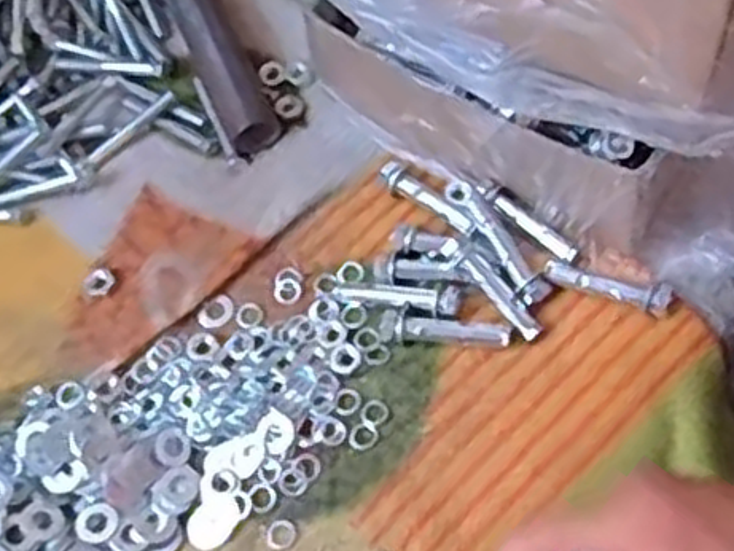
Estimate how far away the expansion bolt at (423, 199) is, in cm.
48.4
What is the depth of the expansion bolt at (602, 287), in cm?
46.0
